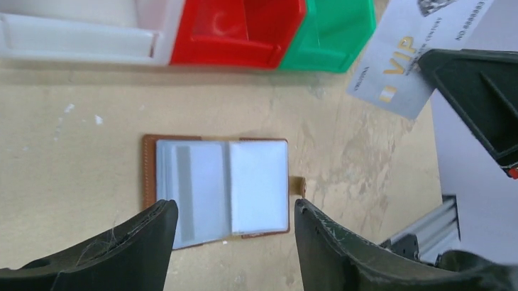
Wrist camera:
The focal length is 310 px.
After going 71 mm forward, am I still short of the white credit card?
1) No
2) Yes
2) Yes
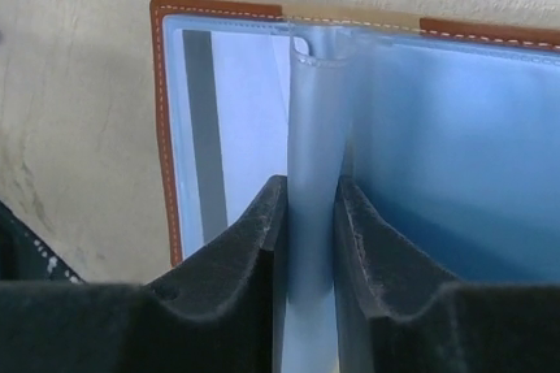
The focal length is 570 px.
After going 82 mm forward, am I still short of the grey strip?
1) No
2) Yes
1) No
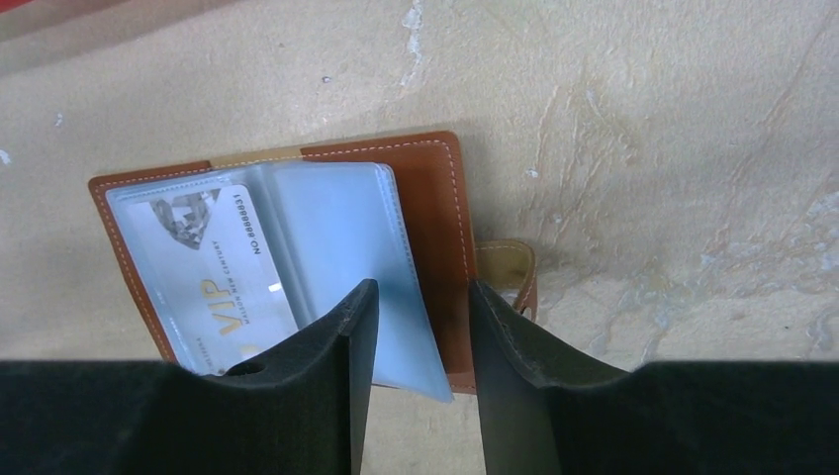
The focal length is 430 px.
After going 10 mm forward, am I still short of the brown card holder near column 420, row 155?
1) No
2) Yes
2) Yes
